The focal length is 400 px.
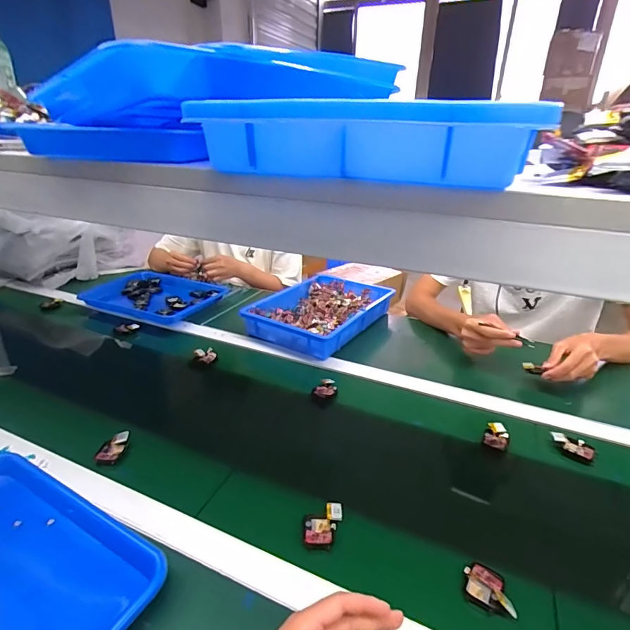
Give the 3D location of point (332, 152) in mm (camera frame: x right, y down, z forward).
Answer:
(10, -98, 241)

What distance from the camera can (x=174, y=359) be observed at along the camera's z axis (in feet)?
5.173

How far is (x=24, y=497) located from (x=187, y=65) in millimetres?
549

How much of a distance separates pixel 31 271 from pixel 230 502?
38.54 inches

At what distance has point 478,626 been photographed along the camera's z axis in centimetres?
40.1

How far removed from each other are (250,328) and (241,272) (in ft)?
1.092

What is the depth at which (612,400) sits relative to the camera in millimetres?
796

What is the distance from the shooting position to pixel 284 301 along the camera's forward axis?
3.361 feet

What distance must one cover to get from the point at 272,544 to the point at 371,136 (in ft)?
1.502

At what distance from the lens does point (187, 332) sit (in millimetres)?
973

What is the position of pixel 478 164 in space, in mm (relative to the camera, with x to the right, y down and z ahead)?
(90, -83, 221)

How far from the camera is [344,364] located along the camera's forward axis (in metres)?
0.841

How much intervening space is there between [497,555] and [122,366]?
4.145 feet

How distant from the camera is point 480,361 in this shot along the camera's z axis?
2.964ft

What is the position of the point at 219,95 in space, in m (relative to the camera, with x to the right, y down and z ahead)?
(-0.075, -0.173, 0.316)

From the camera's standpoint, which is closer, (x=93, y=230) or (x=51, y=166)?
(x=51, y=166)

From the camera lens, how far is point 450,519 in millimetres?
1007

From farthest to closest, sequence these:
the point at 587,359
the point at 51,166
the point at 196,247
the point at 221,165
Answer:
the point at 196,247
the point at 587,359
the point at 51,166
the point at 221,165

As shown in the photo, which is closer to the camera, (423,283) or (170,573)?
(170,573)

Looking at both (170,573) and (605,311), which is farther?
(605,311)

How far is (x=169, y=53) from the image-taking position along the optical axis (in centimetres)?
27.1

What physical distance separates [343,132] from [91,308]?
3.340ft

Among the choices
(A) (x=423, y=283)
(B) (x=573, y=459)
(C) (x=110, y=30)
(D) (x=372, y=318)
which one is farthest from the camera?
(C) (x=110, y=30)
